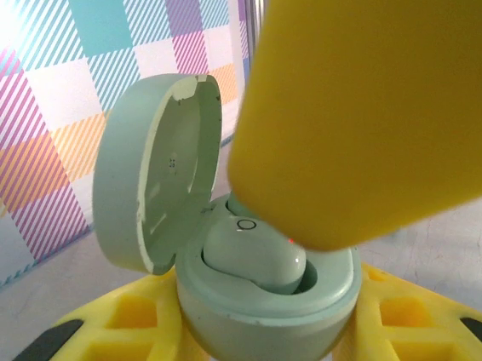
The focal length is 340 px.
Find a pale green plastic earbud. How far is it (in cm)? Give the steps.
Position in the image: (256, 257)
Endpoints: (209, 232), (304, 270)
Span in the image = √((304 − 209)² + (270 − 232)²) = 102 px
Real span ≈ 2.0 cm
Distance from the camera = focal length × real span ÷ span in the image = 340 × 2.0 ÷ 102 = 6.7 cm
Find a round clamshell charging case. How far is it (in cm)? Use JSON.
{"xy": [264, 318], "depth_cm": 5.4}
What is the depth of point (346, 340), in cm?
6.4
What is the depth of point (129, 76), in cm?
57.2
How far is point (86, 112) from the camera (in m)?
0.522
